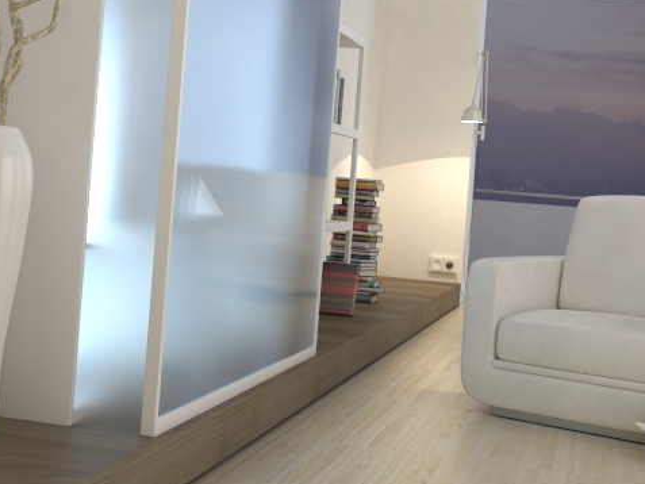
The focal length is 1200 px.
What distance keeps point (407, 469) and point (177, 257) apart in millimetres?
1028

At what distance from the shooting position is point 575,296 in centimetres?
488

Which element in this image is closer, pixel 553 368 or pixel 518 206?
pixel 553 368

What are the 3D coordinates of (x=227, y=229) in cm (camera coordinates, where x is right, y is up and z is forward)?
(-27, 4, 336)

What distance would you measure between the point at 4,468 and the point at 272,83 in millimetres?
1579

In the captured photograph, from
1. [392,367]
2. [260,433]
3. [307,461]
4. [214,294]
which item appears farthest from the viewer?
[392,367]

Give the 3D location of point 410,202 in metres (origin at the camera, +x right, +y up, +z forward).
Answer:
(0.65, 0.30, 8.89)

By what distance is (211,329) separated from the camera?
130 inches

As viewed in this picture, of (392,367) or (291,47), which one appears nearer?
(291,47)

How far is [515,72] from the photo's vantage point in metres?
16.6

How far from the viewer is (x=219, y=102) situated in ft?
10.5

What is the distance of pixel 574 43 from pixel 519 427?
13.4 metres

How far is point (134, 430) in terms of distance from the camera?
2.95 m

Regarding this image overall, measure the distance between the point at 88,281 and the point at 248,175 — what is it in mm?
714

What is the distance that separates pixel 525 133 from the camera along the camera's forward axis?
16.7 metres

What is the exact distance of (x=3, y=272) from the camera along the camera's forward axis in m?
2.73

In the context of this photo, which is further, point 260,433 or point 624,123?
point 624,123

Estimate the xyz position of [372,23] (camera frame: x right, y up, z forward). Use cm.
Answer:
(36, 155, 846)

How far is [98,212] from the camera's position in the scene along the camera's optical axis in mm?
2955

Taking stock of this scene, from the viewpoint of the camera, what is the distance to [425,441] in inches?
156

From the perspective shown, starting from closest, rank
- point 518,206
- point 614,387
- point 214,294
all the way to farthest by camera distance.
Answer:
point 214,294 → point 614,387 → point 518,206

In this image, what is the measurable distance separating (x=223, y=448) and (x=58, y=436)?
65cm

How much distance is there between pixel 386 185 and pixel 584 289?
414 centimetres
